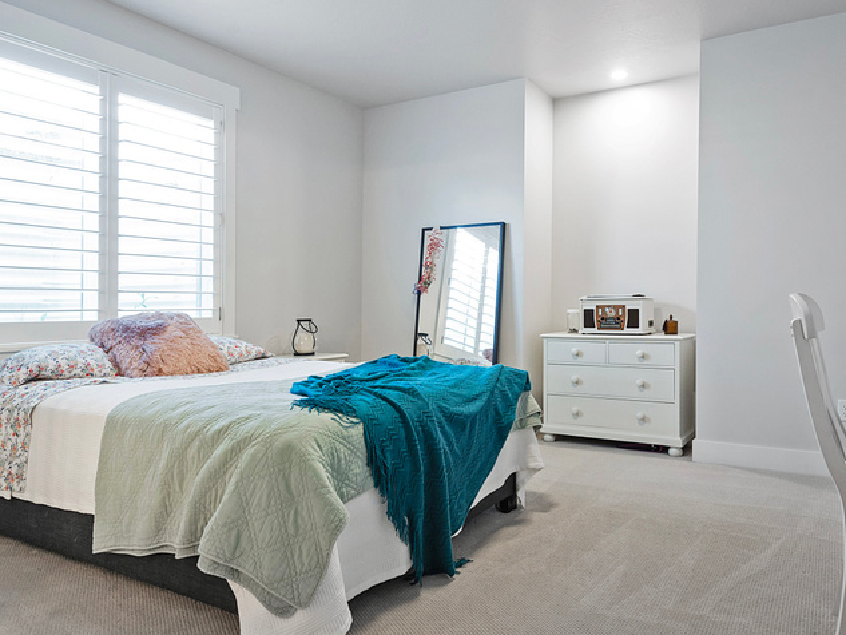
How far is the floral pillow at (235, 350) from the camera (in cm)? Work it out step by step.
Opposite edges: (209, 339), (269, 356)
Physical size ≈ 36.1 cm
Size in the image = √((269 - 209)² + (356 - 339)²) = 62 px
Focal length ≈ 630 px
Distance from the camera = focal length × physical size / size in the image = 630 × 36.1 / 62 = 366.8 cm
